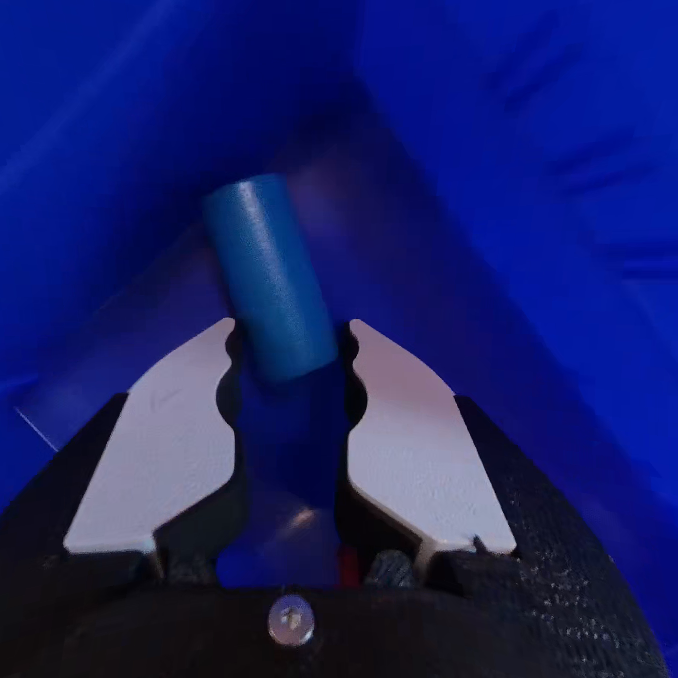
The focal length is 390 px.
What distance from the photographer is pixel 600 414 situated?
0.525 ft

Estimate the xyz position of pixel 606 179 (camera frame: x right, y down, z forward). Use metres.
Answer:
(0.052, -0.031, 0.086)

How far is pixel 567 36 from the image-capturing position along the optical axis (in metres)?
0.07

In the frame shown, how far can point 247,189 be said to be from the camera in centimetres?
11.8

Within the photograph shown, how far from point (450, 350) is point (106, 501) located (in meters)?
0.13

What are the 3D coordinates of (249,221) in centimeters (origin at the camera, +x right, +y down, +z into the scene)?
(-2.9, -3.6, 12.0)

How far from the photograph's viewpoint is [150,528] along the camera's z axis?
0.195 feet

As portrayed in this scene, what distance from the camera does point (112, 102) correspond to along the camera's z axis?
0.07m

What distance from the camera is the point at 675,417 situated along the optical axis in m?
0.12

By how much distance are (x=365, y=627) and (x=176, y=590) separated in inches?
0.99

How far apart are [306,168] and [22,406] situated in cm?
15.1

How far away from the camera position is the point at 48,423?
0.15 meters

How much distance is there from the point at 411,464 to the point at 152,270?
0.392 ft

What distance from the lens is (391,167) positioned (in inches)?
5.64

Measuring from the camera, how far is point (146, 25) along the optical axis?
0.209 feet

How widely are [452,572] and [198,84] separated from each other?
0.347ft

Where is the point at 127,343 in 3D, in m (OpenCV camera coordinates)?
(-0.086, 0.002, 0.148)
